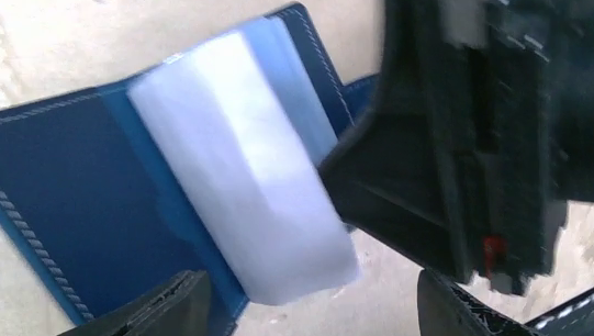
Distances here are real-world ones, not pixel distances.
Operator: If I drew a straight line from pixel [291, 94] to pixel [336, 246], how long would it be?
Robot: 69 millimeters
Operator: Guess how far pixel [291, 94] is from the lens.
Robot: 200 millimeters
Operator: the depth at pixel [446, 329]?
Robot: 108 millimeters
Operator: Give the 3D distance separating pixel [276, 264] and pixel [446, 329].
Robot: 76 millimeters
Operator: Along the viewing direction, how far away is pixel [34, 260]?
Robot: 123 millimeters
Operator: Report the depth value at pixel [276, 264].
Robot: 170 millimeters
